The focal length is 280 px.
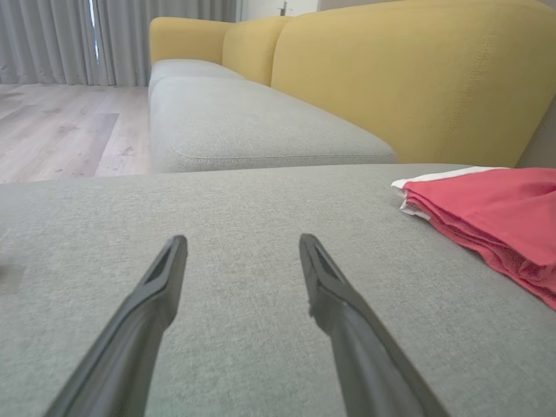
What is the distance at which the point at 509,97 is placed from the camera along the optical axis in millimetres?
655

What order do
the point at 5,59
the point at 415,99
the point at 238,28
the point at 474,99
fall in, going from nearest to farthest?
the point at 474,99
the point at 415,99
the point at 238,28
the point at 5,59

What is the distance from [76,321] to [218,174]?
0.245 metres

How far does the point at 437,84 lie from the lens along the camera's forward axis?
68.0 centimetres

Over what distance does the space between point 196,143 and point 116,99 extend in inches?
93.87

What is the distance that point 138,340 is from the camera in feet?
0.197

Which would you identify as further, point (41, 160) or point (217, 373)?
point (41, 160)

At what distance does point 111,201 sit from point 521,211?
0.361 metres

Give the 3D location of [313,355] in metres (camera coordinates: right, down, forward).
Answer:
(0.019, 0.078, 0.150)

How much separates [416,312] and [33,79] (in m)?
3.902

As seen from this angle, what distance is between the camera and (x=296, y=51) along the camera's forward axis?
129.1cm

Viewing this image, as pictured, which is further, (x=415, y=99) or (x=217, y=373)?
(x=415, y=99)

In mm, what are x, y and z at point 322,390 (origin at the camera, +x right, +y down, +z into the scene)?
(22, 89, 136)

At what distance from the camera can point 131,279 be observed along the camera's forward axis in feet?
0.560

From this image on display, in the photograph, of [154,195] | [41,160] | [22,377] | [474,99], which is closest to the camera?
[22,377]

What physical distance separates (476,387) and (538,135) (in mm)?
870

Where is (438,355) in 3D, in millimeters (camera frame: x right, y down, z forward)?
(90, 83, 164)

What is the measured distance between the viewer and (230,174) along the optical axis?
1.186 feet

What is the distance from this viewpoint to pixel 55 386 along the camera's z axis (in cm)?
11.1

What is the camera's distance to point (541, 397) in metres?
0.156

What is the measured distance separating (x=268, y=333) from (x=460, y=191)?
23.0 centimetres

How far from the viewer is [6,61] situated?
249.8cm

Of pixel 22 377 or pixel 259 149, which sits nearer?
pixel 22 377
